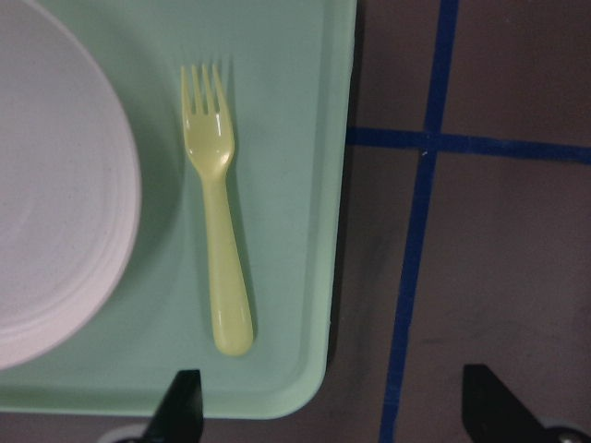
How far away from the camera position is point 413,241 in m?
0.244

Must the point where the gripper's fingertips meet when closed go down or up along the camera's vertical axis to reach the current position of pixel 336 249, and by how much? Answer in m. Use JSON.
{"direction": "up", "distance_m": 0.043}

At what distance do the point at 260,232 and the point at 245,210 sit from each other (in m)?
0.015

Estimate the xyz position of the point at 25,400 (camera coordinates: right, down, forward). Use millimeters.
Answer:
(-153, 100, 239)

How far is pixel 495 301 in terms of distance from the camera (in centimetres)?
25.3

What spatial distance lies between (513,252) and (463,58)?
0.113 m

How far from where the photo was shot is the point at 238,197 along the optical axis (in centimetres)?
23.4

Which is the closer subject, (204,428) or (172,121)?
(172,121)

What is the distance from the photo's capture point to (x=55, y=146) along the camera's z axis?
219 mm

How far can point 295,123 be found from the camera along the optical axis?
0.229m

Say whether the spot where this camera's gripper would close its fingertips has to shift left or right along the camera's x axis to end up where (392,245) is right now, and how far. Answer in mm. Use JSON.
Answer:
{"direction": "right", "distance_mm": 42}

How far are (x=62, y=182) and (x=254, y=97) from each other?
0.358 feet

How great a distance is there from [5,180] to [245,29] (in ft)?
0.481

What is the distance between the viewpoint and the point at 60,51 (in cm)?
20.4

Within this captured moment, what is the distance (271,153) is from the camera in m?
0.231

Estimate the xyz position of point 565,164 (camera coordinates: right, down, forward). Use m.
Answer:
(0.151, -0.033, 0.241)

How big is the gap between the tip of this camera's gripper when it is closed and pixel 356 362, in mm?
101

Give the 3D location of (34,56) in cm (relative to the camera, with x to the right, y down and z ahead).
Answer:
(-12.9, -8.2, 20.9)

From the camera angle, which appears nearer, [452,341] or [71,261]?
[71,261]

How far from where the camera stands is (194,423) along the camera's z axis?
136mm

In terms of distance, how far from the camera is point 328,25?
222 mm

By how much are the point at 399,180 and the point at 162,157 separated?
0.423 feet

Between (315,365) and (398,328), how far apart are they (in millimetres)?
54

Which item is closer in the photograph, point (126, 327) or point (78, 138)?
point (78, 138)

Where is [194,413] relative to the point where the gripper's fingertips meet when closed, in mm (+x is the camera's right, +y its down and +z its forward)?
(-45, 3, -25)
